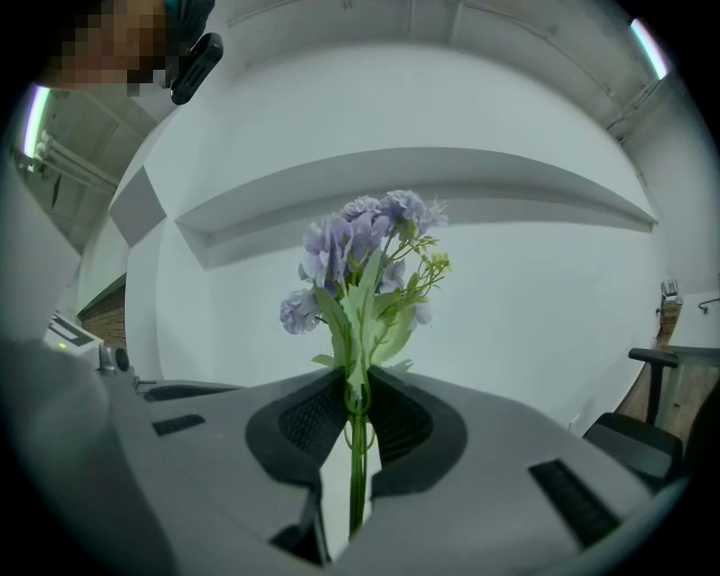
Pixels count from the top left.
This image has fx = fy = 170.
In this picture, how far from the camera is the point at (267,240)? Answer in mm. 467mm
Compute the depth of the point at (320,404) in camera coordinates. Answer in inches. 2.9in
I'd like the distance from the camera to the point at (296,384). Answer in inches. 3.1in
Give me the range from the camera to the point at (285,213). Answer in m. 0.460m
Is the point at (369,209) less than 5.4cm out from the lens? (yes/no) no
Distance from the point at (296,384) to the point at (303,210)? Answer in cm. 48.4cm
